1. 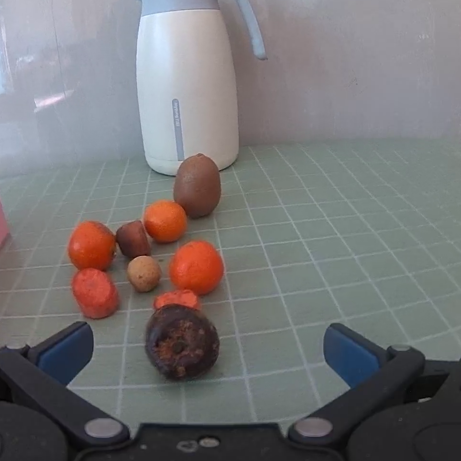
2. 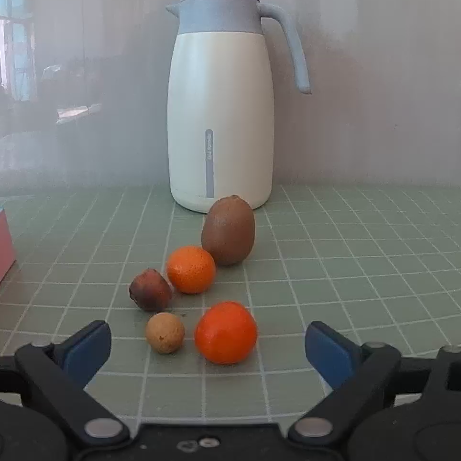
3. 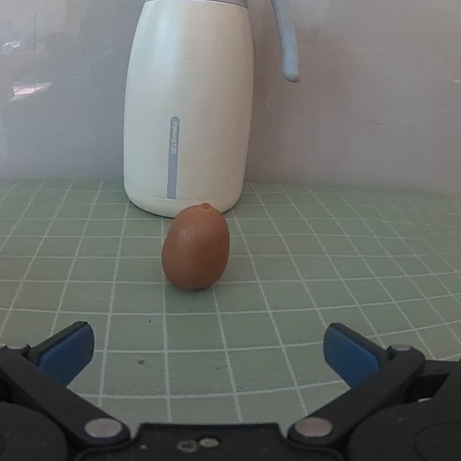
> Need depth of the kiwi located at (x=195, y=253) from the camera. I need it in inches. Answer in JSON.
{"value_in": 9.1}
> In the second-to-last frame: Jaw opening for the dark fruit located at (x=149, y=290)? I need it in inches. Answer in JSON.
{"value_in": 1.3}
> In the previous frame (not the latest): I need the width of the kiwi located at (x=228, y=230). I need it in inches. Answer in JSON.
{"value_in": 1.8}
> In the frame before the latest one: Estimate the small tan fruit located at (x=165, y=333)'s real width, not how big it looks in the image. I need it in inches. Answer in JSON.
{"value_in": 1.0}
